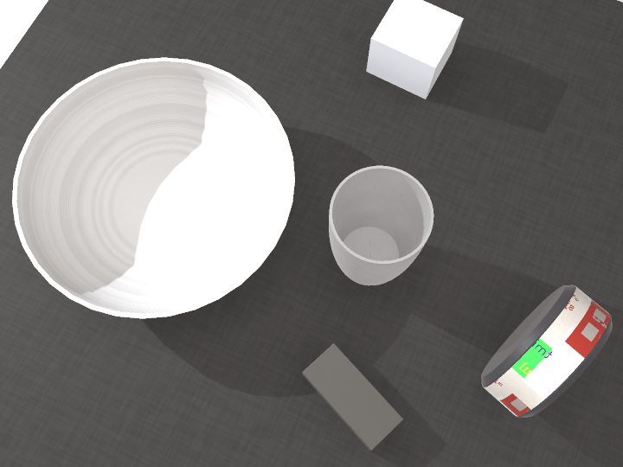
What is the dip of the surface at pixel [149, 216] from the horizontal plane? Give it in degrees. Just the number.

0

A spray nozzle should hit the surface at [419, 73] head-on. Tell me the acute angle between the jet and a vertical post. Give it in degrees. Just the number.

90

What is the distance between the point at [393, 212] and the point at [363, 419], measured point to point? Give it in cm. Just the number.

14

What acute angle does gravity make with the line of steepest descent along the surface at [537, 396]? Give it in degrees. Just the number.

39

